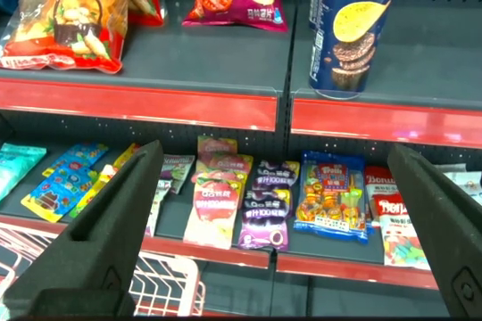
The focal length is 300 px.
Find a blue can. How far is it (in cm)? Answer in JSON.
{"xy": [350, 21], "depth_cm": 27.2}
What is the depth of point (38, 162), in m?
0.875
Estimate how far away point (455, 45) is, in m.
0.418
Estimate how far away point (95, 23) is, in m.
0.377
